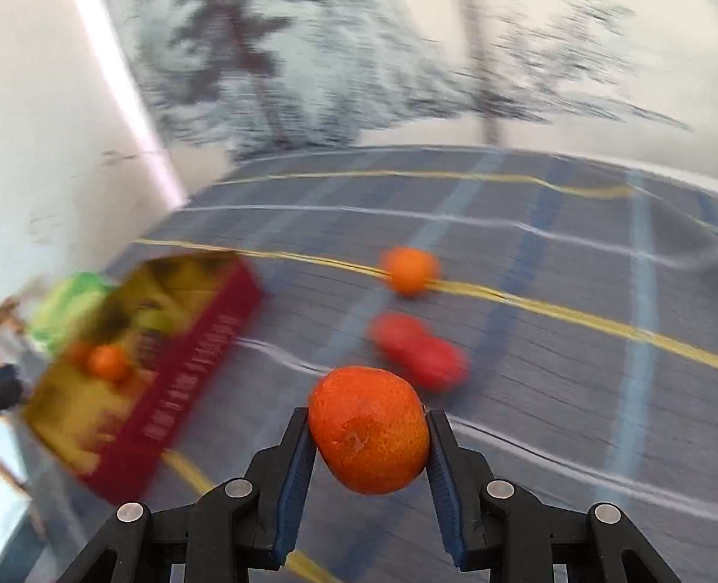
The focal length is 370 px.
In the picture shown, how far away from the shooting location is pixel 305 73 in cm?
69.4

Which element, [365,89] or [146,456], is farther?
[365,89]

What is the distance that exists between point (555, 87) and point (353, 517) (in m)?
0.673

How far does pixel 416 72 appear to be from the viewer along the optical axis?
2.003ft

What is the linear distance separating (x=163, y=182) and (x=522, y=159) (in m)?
1.149

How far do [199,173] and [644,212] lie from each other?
1115 mm

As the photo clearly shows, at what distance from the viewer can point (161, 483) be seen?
201 mm

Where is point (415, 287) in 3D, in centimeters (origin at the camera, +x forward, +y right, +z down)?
(26.9, 4.1, -0.3)

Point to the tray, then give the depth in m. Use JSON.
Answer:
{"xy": [174, 372], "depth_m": 0.231}

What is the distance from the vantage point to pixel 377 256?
34.3 centimetres

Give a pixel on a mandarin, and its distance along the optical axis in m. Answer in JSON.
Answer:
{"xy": [369, 429], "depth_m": 0.093}

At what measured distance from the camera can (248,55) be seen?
0.699m

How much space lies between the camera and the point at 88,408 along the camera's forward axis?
27.9cm

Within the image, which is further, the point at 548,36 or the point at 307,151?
the point at 307,151

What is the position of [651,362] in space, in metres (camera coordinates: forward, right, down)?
(0.178, 0.187, 0.041)

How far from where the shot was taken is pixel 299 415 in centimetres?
10.8

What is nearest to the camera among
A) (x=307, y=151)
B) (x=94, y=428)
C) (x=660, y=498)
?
(x=660, y=498)

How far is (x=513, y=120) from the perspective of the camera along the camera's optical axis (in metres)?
0.586

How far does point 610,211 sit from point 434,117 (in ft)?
1.450
